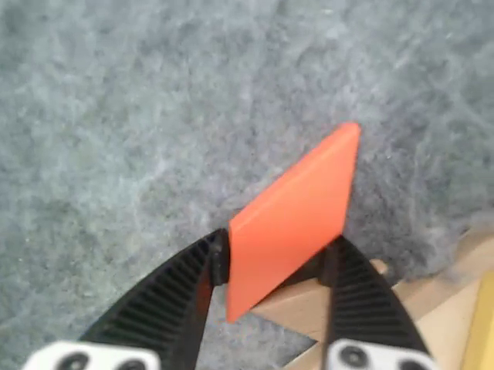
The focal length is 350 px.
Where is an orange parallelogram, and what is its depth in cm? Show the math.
Pixel: (297, 215)
Endpoints: (264, 190), (317, 251)
Size in the image = √((317 - 264)² + (251 - 190)²) = 81 px
Physical size ≈ 2.6 cm
Depth = focal length · physical size / size in the image = 350 · 2.6 / 81 = 11.2 cm
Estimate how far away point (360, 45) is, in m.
0.10
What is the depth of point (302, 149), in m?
0.11
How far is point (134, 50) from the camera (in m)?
0.10
